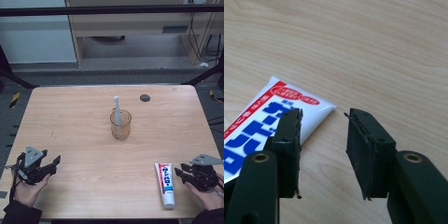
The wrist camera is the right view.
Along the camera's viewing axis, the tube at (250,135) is 12.3 centimeters out.
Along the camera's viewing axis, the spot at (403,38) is 21.2 centimeters out.
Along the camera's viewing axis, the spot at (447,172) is 14.8 centimeters out.
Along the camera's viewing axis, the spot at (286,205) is 12.8 centimeters out.
